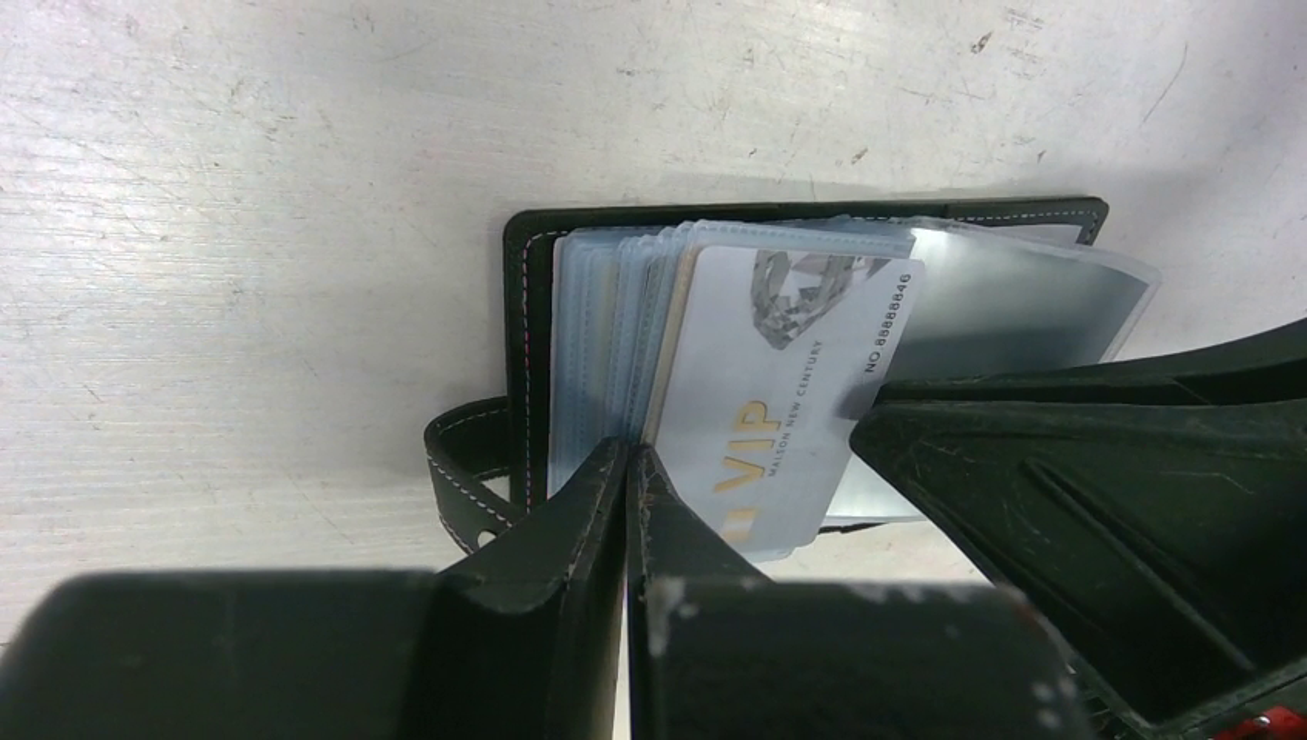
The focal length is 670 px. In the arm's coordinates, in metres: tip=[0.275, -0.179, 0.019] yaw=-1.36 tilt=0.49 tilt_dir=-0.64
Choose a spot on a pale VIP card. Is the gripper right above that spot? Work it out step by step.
Pale VIP card: pixel (796, 315)
Where the gripper would land: (608, 421)
Error right in the image ~ 0.039 m
Error up in the image ~ 0.029 m
Image right, in the arm's axes = (cos(yaw), sin(yaw)) = (cos(-1.36), sin(-1.36)) = (0.209, -0.978)
Image up, in the arm's axes = (-sin(yaw), cos(yaw)) = (0.978, 0.209)
Move = error right * image right + error up * image up = 0.039 * (0.209, -0.978) + 0.029 * (0.978, 0.209) = (0.037, -0.032) m
Goal = tip + move = (0.275, -0.179) + (0.037, -0.032) = (0.312, -0.211) m
Distance to move = sqrt(0.037**2 + (-0.032)**2) = 0.049 m
Lined up (within 0.02 m)? 0.049 >= 0.02, so no
